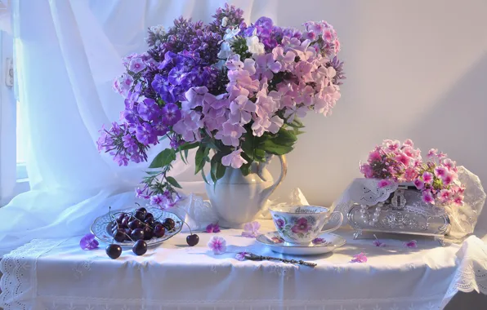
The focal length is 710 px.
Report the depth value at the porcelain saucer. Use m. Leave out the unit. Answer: 1.16
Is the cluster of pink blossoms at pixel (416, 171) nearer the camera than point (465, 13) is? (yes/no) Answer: yes
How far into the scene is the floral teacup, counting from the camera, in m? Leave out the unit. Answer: 1.17
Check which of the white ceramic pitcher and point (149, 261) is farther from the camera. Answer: white ceramic pitcher
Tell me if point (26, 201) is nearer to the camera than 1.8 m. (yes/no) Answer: yes
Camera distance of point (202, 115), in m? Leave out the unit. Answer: 1.20
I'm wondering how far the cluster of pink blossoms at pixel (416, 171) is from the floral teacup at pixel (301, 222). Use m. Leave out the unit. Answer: 0.26
